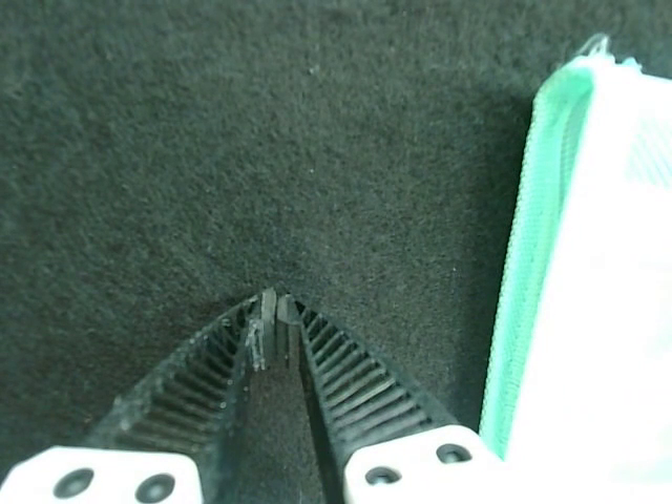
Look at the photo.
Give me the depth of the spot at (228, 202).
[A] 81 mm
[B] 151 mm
[B]
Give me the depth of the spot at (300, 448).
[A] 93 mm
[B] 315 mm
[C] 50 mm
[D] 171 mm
[D]
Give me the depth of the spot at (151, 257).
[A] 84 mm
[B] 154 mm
[B]
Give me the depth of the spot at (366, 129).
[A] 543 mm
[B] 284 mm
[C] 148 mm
[C]
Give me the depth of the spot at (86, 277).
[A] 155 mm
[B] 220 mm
[A]
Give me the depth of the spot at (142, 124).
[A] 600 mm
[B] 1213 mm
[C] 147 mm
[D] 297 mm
[C]
